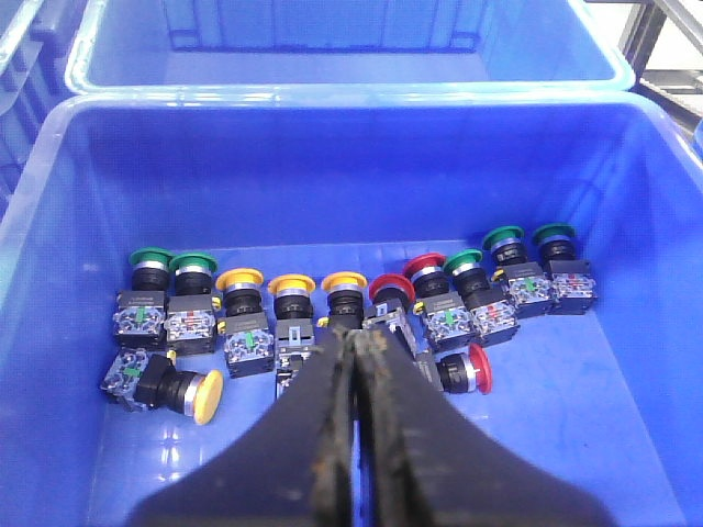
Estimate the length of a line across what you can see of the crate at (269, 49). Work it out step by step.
Actual span: about 42.3 cm
Edge pixels: (73, 52), (618, 52)
Apparent span = 618 - 73 = 545 px
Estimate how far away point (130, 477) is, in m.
0.362
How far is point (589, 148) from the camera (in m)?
0.433
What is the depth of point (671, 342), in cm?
38.0
